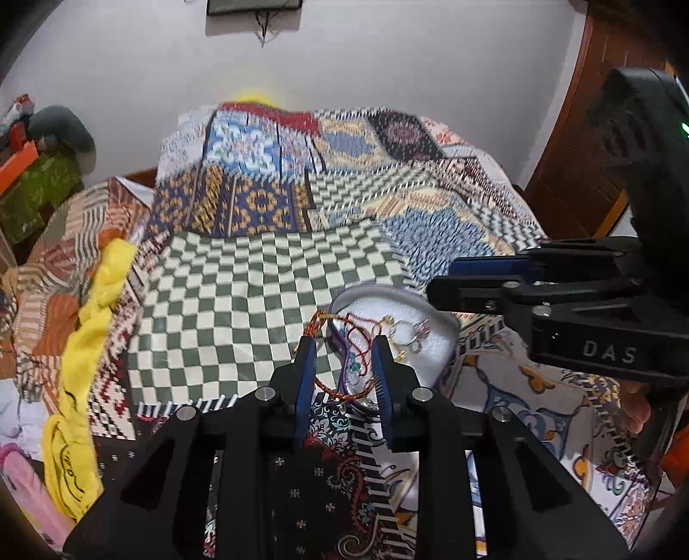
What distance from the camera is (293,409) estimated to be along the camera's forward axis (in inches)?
3.04

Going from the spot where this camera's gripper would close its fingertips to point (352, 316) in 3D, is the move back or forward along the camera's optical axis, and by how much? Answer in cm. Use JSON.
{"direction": "forward", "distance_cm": 7.3}

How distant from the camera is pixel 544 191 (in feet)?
5.066

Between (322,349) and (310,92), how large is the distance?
4.062ft

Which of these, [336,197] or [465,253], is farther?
[336,197]

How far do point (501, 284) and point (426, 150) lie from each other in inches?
22.53

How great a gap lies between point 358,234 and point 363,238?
11mm

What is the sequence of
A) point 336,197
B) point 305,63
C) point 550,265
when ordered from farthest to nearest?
point 305,63
point 336,197
point 550,265

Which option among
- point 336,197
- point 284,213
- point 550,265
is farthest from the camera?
point 336,197

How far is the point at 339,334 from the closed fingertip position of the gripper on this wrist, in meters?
0.057

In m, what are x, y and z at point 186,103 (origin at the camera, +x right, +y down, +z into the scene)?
(-0.725, -0.793, 0.854)

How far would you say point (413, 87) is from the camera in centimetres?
109.4

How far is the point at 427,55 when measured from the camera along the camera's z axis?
0.948 metres

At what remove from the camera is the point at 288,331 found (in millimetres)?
209

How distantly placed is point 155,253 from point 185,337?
0.152 m

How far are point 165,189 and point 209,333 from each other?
0.284 m

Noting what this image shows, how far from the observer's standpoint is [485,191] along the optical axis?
511mm

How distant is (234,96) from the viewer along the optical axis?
0.920m

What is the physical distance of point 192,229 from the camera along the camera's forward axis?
10.27 inches

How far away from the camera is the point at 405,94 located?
3.679ft

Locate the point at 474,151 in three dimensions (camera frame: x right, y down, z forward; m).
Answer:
(0.331, -0.323, 0.571)

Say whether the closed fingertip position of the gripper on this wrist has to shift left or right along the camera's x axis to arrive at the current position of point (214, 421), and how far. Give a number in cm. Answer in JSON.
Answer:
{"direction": "left", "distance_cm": 4.2}

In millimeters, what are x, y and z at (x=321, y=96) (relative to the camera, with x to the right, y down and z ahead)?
(-115, -859, 1049)

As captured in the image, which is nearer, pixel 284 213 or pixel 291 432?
pixel 291 432

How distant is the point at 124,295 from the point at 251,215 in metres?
0.189

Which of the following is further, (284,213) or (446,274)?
(284,213)

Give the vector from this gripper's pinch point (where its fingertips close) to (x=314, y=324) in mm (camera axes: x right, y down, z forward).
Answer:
(-21, -3, 46)
